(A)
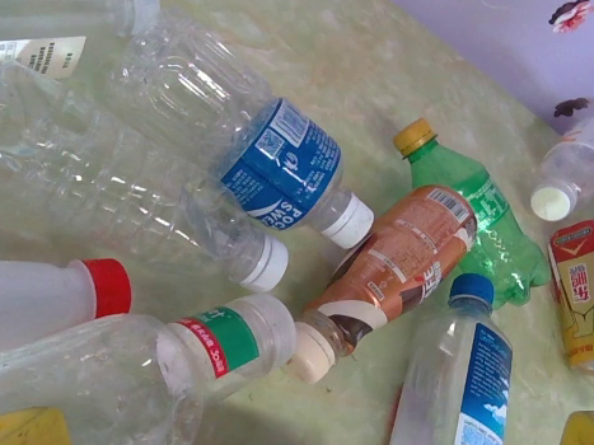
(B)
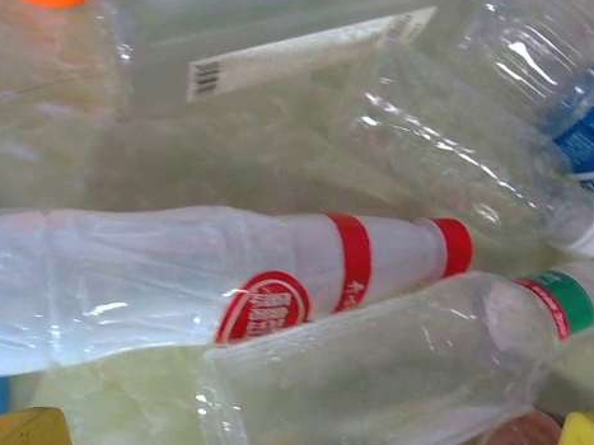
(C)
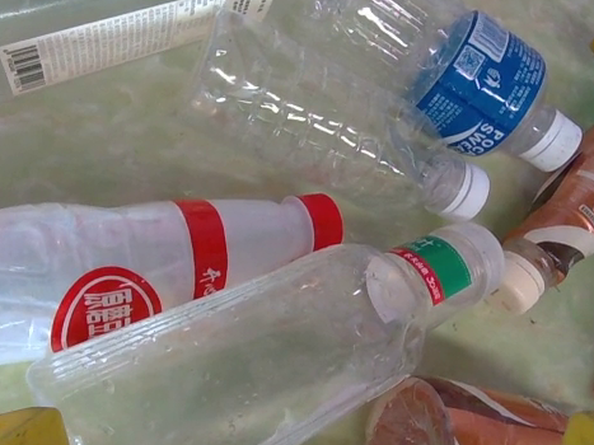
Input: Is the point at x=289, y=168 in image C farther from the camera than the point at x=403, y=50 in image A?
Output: Nope
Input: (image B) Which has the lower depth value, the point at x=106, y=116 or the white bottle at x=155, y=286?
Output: white bottle at x=155, y=286
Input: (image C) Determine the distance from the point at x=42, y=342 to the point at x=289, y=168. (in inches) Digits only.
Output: 5.1
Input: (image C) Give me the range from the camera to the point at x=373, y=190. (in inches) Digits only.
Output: 9.4
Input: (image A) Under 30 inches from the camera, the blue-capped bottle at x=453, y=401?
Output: Yep
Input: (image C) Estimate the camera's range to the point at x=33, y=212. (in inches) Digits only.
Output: 6.5
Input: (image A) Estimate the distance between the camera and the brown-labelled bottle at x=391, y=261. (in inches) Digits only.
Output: 11.5
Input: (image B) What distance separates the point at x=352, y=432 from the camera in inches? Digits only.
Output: 6.0
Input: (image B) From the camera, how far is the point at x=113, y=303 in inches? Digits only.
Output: 6.5
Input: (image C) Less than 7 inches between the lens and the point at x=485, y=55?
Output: Nope
